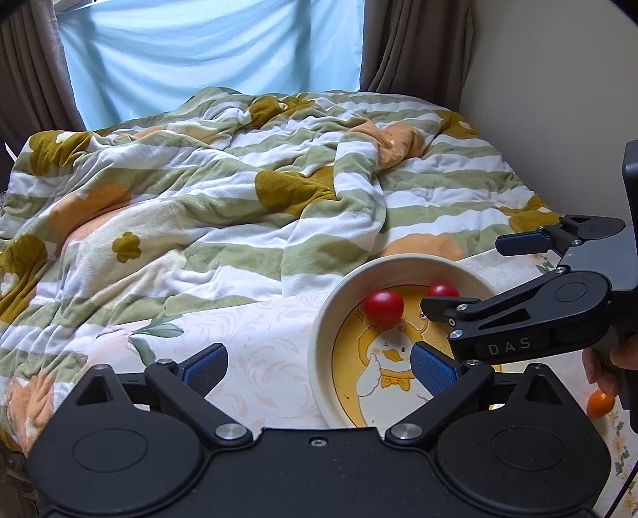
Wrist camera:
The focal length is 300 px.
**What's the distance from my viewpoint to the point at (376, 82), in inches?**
42.4

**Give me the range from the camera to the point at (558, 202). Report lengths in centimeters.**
71.5

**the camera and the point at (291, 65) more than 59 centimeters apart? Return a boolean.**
true

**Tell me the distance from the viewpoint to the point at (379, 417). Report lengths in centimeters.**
21.6

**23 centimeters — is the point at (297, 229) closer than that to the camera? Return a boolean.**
false

